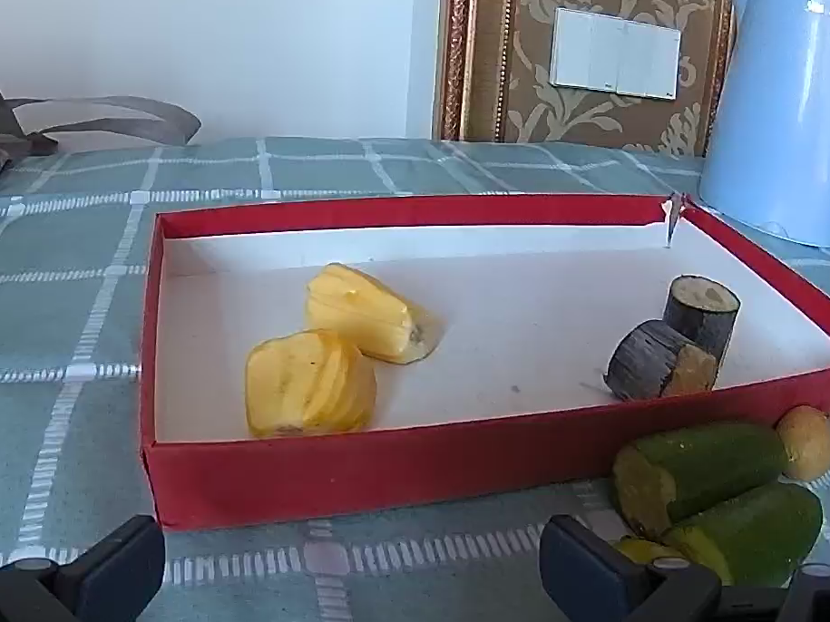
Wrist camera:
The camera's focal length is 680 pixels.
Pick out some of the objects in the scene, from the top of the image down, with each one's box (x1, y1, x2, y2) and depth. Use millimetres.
- white wall switch: [550, 8, 681, 99], 675 mm
- yellow corn piece: [306, 263, 441, 364], 264 mm
- green cucumber piece: [612, 422, 787, 539], 182 mm
- green cucumber piece: [662, 481, 824, 586], 157 mm

